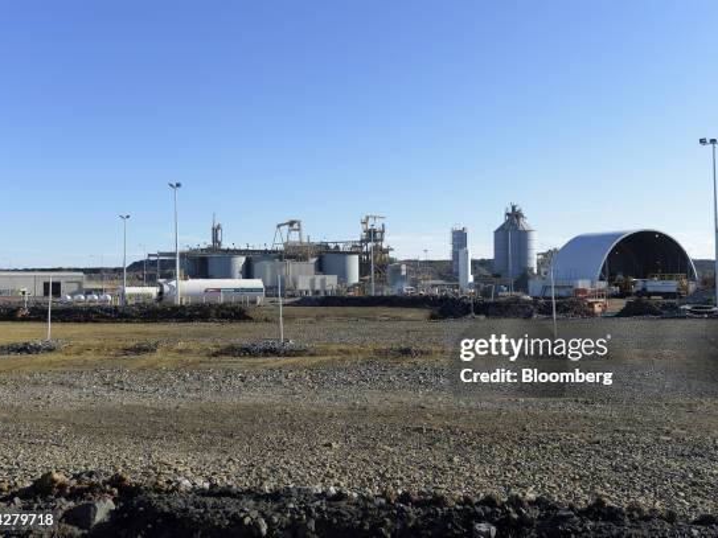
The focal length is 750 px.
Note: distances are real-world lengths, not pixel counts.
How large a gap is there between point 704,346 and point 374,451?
1320 cm

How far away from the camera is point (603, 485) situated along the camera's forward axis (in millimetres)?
8734

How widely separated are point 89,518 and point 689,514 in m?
5.82

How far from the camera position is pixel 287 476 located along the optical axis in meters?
9.38

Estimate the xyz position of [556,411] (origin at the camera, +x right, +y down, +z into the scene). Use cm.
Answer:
(355, 257, 1344)

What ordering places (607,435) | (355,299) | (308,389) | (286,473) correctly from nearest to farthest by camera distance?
(286,473) < (607,435) < (308,389) < (355,299)

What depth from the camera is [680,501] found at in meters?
8.11

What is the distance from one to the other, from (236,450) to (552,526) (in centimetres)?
577

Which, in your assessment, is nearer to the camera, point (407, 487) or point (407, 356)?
point (407, 487)

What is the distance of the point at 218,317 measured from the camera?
49631 mm

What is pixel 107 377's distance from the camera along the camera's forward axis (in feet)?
66.9

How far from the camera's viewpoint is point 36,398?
667 inches

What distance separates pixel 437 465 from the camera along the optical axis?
9.78 m

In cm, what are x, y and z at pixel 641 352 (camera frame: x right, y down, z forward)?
(824, 243, 2172)

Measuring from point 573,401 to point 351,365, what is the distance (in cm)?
802

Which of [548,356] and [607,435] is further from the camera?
[548,356]

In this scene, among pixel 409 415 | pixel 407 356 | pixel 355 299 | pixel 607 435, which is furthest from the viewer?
pixel 355 299

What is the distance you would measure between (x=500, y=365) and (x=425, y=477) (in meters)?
6.23

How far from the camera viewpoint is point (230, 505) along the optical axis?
7.00 meters

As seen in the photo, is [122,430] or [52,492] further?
[122,430]

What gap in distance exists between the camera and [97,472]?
9038 millimetres

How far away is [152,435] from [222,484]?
157 inches

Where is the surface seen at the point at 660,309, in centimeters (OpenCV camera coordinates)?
(1799, 245, 4448)
